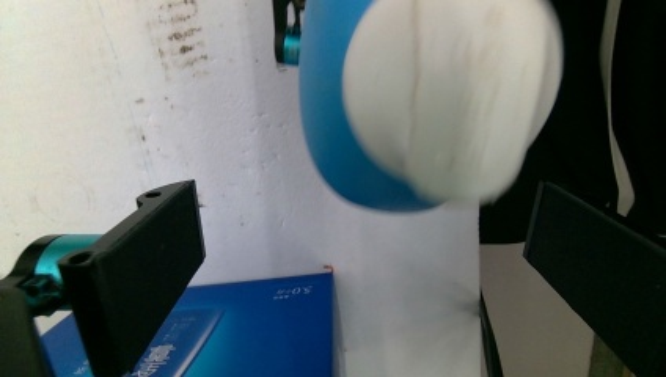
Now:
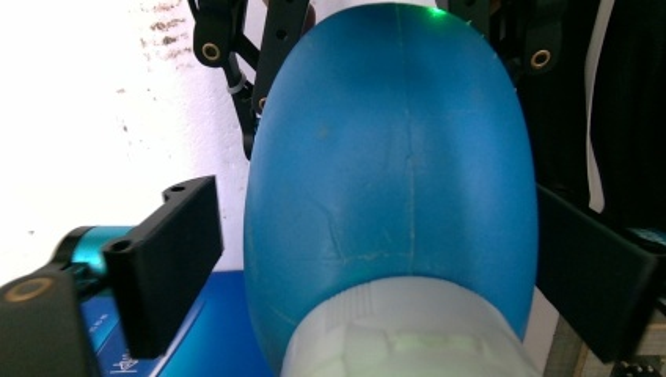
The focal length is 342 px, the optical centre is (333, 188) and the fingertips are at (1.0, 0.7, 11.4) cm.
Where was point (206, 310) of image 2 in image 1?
[226, 317]
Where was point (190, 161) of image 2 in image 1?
[206, 167]
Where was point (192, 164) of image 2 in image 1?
[208, 171]
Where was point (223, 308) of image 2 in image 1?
[245, 315]
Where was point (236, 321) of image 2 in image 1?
[259, 326]
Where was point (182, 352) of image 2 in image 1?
[205, 357]
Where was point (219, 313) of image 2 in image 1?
[240, 320]
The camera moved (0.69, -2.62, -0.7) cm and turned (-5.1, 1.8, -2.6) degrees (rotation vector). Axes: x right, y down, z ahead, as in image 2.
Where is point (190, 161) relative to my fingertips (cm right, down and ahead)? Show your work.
In image 1: (206, 167)
Lens distortion: small
With the camera's turn undone = (206, 167) rotated by (5.1, -1.8, 2.6) degrees = (194, 130)
Disparity in y = 130 - 161 = -31 px
Pixels from centre = 130 - 188 = -58 px
Depth = (focal length * move down - pixels from centre * move ahead) / disparity = (342 * (-2.62) - (-58) * (-0.7)) / (-31) = (-896.04 - 40.6) / (-31) = -936.64 / (-31) = 30.2 cm
Right of the camera = (x - centre x) * depth / focal length = (190 - 333) * 30.2 / 342 = -12.6 cm
Down from the camera = (y - centre y) * depth / focal length = (161 - 188) * 30.2 / 342 = -2.4 cm
Offset = (right, down, depth) - fingertips = (-12.6, -2.4, 30.2) - (1.0, 0.7, 11.4) = (-13.6, -3.1, 18.8) cm
Would the fingertips close on that exact spot? no
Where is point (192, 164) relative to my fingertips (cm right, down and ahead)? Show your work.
In image 1: (208, 171)
Lens distortion: small
With the camera's turn undone = (208, 171) rotated by (5.1, -1.8, 2.6) degrees = (196, 134)
Disparity in y = 134 - 164 = -30 px
Pixels from centre = 134 - 188 = -54 px
Depth = (focal length * move down - pixels from centre * move ahead) / disparity = (342 * (-2.62) - (-54) * (-0.7)) / (-30) = (-896.04 - 37.8) / (-30) = -933.84 / (-30) = 31.1 cm
Right of the camera = (x - centre x) * depth / focal length = (192 - 333) * 31.1 / 342 = -12.8 cm
Down from the camera = (y - centre y) * depth / focal length = (164 - 188) * 31.1 / 342 = -2.2 cm
Offset = (right, down, depth) - fingertips = (-12.8, -2.2, 31.1) - (1.0, 0.7, 11.4) = (-13.8, -2.9, 19.7) cm
Would the fingertips close on that exact spot? no
